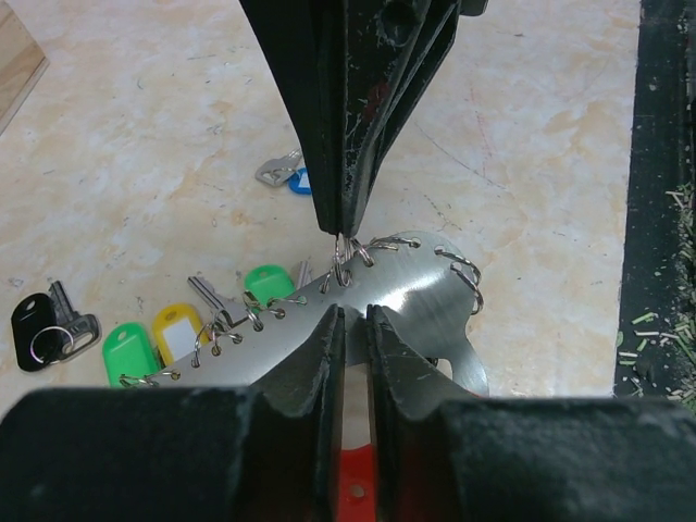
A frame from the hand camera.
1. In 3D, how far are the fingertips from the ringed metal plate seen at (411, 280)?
About 1.0 in.
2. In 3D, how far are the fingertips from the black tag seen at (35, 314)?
About 7.3 in.
